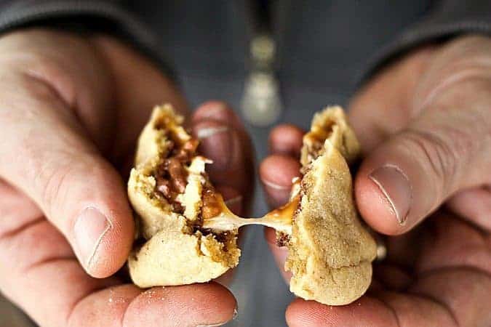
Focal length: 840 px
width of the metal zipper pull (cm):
1.5
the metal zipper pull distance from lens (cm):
35.5
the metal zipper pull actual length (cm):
3.9
